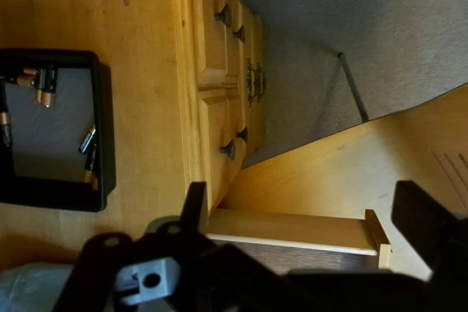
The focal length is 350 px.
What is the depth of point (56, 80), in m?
0.41
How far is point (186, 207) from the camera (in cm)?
13.3
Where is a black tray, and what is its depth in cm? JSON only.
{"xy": [103, 117], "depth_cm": 37.5}
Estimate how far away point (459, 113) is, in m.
0.43
